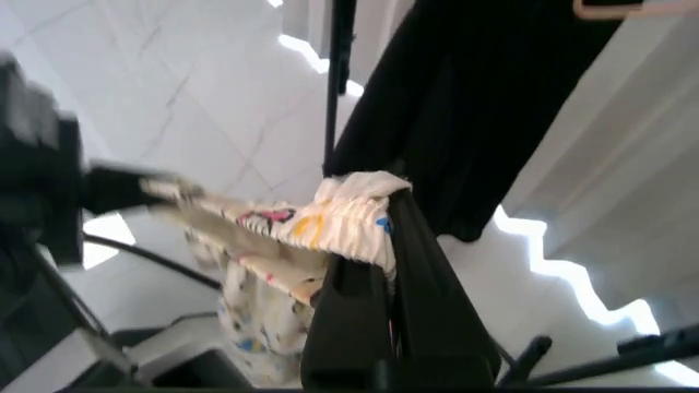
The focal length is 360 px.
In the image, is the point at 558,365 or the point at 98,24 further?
the point at 98,24

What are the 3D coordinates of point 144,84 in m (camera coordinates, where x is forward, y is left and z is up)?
(1.318, 0.758, 0.424)

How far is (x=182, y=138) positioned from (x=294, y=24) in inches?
26.96

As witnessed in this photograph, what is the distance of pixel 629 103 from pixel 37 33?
2.001 meters

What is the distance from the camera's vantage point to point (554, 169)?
0.926 m

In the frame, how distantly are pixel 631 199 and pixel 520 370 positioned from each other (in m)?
0.484

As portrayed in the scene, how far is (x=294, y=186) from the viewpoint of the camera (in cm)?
113.7

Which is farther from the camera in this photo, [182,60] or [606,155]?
[182,60]

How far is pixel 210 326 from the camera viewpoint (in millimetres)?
659

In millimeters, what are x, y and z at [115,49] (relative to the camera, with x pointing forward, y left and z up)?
(1395, 923, 591)

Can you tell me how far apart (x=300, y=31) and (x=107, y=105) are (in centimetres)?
79.2

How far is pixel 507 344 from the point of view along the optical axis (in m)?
0.913

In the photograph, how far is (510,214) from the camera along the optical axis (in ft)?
3.621

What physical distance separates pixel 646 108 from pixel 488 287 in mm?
564

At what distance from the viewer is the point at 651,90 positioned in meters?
0.697

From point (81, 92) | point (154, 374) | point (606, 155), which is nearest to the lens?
point (154, 374)

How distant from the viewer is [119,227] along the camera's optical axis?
1.004 meters

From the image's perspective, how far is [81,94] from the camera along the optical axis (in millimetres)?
1250

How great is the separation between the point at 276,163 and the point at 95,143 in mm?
598

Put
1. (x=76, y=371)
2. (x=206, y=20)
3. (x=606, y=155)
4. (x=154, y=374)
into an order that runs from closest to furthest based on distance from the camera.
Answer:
(x=76, y=371), (x=154, y=374), (x=606, y=155), (x=206, y=20)

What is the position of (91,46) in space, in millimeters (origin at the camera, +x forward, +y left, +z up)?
(1389, 1016, 602)

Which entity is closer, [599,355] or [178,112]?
[599,355]

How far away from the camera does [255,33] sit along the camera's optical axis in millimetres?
1529
